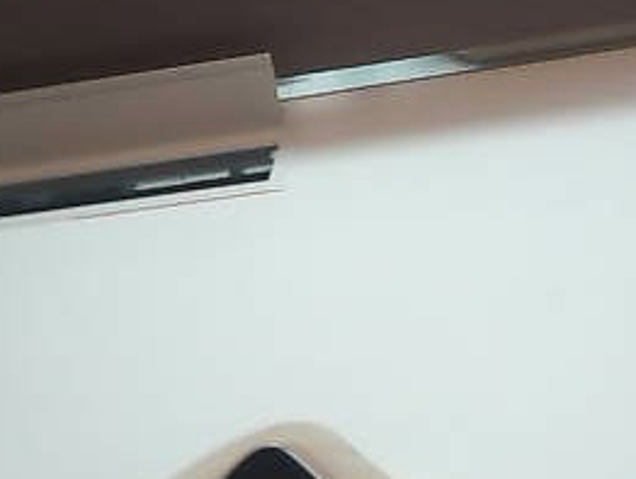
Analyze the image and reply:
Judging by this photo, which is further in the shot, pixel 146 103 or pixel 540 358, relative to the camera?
pixel 146 103

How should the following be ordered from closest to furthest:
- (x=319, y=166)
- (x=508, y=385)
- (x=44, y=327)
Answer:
(x=508, y=385) < (x=44, y=327) < (x=319, y=166)

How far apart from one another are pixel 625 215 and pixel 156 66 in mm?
386

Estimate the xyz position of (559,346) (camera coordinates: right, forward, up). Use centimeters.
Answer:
(11.0, 50.6, -4.9)

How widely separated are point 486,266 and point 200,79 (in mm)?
303

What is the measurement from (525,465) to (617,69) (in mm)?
417

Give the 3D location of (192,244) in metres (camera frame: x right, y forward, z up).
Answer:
(-0.075, 0.665, -0.003)

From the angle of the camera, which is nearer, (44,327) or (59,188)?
(44,327)

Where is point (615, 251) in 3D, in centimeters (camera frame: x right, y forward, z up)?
(15.3, 56.8, -0.6)

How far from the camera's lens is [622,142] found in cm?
67.5

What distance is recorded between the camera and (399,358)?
0.523 meters

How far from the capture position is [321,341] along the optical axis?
54.8 cm

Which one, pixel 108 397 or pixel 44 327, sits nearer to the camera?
pixel 108 397

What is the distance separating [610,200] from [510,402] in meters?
0.183

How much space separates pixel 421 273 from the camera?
1.920 ft

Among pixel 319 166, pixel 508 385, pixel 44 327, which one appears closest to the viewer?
pixel 508 385

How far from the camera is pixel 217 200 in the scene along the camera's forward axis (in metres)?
0.714

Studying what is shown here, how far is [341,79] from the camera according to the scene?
33.86 inches

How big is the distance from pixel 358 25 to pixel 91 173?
0.221 meters

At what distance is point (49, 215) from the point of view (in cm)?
74.6

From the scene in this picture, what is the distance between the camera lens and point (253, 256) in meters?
0.638

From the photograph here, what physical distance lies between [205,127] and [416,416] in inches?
15.12

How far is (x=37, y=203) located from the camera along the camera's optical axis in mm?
767
